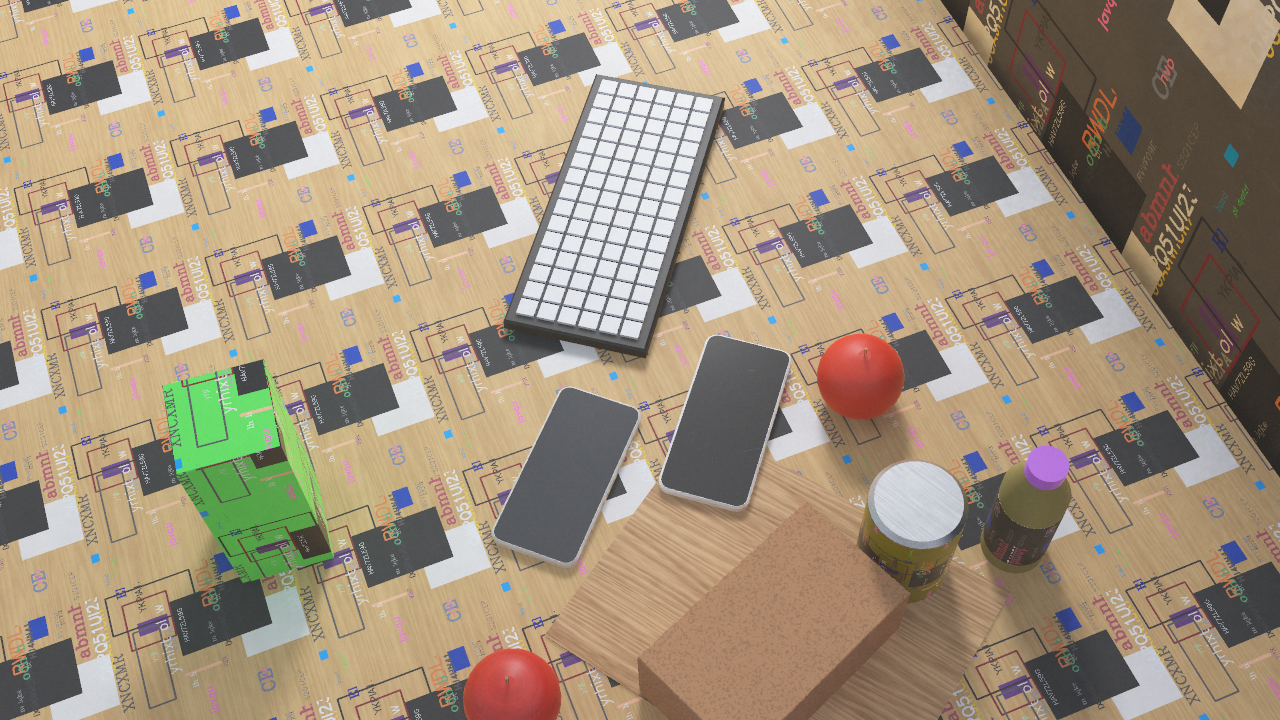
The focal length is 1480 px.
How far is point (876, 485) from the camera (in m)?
1.104
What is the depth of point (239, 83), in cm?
148.1
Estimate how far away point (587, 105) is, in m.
1.436
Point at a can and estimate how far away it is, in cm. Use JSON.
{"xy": [914, 524], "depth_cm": 108.7}
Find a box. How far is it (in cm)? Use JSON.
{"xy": [247, 470], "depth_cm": 105.7}
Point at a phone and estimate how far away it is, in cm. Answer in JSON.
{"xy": [567, 477], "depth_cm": 123.0}
